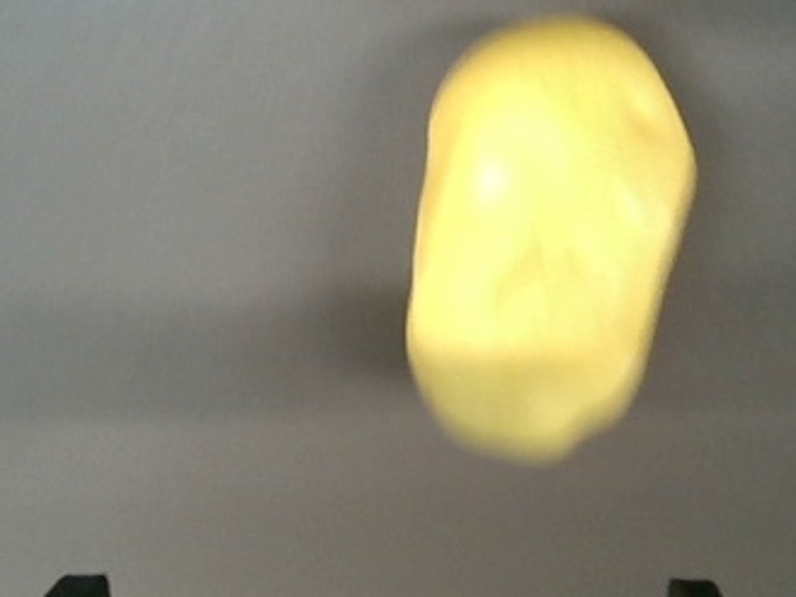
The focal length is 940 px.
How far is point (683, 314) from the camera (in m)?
0.24
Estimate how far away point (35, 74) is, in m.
0.22
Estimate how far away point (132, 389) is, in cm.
25.3
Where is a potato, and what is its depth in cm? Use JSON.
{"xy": [556, 190], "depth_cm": 18.8}
